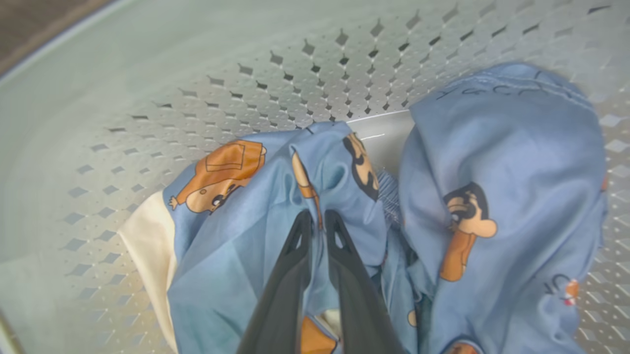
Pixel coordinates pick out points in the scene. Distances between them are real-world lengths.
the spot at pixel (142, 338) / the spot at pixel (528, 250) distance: 21.1 cm
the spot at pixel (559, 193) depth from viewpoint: 9.3 cm
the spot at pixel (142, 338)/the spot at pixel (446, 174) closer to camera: The spot at pixel (446, 174)
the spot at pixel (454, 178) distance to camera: 11.0 cm
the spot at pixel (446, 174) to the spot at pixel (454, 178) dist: 0.4 cm
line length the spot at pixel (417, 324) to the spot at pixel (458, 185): 7.7 cm
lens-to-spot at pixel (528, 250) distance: 9.8 cm
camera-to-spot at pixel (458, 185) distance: 10.8 cm
